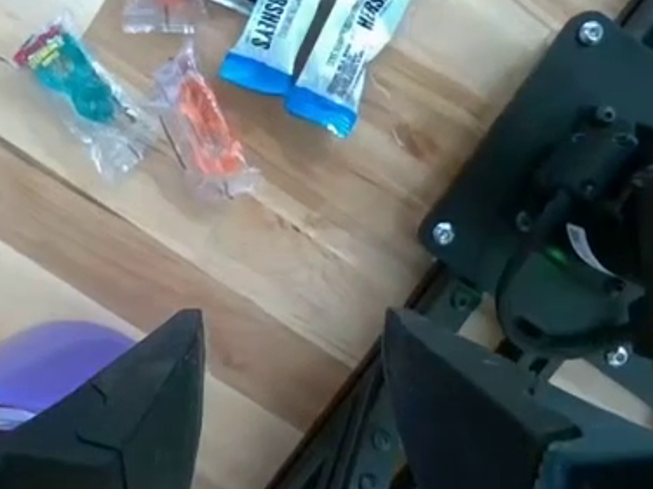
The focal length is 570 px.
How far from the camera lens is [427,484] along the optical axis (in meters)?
0.090

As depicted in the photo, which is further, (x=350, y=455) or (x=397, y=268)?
(x=397, y=268)

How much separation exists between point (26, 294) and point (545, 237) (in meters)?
0.246

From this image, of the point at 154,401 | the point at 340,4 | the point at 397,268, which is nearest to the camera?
the point at 154,401

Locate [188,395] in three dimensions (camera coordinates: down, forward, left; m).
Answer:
(0.023, 0.084, 0.021)

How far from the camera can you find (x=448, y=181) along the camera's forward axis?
0.287 metres

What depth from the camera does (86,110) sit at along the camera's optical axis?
0.248 meters

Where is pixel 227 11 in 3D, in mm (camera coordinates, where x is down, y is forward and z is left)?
(-107, 252, 46)

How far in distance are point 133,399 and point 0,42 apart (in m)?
0.245

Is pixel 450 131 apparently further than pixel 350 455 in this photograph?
Yes

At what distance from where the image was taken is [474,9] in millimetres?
273

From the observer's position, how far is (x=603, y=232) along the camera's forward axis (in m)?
0.225

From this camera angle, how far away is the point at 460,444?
0.080 metres

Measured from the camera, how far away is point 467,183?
262mm

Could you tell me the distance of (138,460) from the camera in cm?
6.0

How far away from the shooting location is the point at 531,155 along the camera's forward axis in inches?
10.37

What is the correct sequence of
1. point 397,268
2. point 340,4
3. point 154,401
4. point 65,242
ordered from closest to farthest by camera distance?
point 154,401 → point 340,4 → point 65,242 → point 397,268

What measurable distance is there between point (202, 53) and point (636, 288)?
224mm

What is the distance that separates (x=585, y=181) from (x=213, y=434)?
21.1 cm

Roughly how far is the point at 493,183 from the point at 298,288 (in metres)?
0.103

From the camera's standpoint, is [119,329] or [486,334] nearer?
[119,329]

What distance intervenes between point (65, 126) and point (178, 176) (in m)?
0.059

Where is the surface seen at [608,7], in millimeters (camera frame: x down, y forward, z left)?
(-112, 283, -131)
